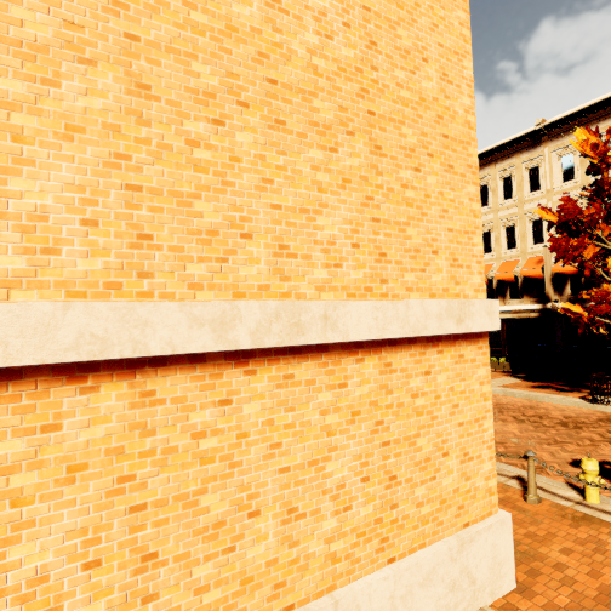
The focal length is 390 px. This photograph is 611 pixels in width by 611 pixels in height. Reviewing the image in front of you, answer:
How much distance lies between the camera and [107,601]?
106 inches

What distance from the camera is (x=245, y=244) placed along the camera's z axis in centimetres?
331

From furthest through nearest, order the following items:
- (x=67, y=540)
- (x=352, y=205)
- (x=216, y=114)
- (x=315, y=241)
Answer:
1. (x=352, y=205)
2. (x=315, y=241)
3. (x=216, y=114)
4. (x=67, y=540)

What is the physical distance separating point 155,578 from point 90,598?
1.33ft

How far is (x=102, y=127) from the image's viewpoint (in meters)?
2.82

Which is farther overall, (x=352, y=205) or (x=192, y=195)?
(x=352, y=205)

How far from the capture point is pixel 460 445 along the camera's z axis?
449cm

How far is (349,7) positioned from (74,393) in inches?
174

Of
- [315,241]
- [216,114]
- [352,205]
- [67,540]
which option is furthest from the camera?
[352,205]

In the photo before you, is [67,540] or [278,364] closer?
[67,540]

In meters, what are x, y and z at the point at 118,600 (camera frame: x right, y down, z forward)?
(-1.28, 2.02, 2.73)

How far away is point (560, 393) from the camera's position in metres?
15.5

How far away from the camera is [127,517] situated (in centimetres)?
278

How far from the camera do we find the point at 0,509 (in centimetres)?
245

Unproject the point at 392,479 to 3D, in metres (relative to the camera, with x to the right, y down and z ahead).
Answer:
(0.89, 1.78, 3.97)

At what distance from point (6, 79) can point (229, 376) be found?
2.51 metres

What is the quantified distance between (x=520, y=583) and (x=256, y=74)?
21.2ft

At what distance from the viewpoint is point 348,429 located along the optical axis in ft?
12.3

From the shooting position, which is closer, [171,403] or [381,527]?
[171,403]

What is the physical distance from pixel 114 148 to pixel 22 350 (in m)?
1.52

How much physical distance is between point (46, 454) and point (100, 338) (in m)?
0.79

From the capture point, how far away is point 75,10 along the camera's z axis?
9.11ft

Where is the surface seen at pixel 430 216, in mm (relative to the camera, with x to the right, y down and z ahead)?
(1466, -1038, 4453)
